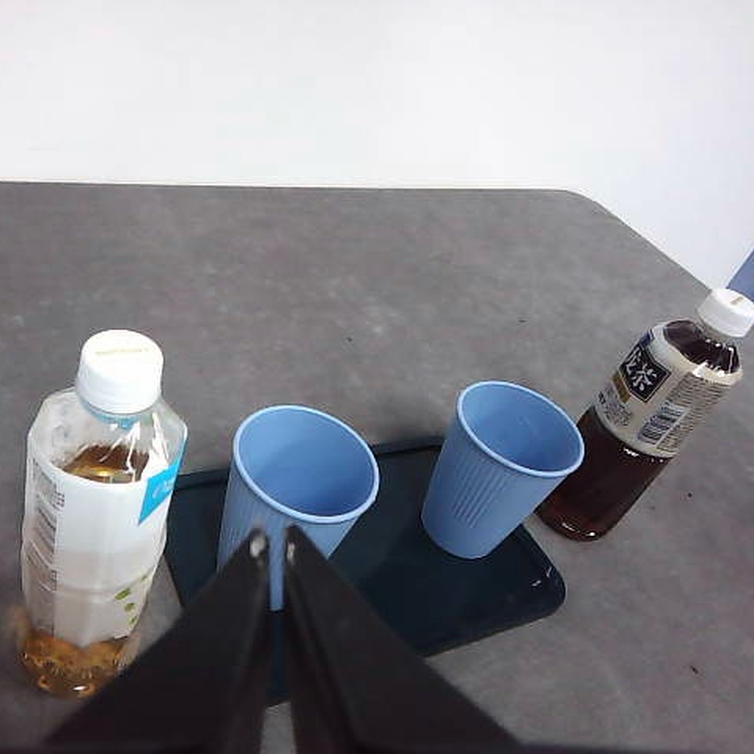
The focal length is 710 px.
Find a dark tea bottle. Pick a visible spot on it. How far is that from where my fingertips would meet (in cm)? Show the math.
Where the fingertips would meet: at (283, 549), depth ≈ 12.3 cm
Dark tea bottle: at (682, 368), depth ≈ 44.9 cm
Ahead = object depth - fingertip depth = 44.9 - 12.3 = 32.6 cm
Right of the fingertips ≈ 25.3 cm
Down from the fingertips ≈ -3.6 cm
Distance = √(ahead² + right² + down²) = √(32.6² + 25.3² + (-3.6)²) = 41.4 cm
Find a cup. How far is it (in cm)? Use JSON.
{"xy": [508, 472], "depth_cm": 44.0}
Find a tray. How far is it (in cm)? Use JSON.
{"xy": [445, 600], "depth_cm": 48.1}
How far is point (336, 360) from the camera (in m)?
0.657
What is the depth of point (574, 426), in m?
0.476
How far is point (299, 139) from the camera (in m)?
0.857
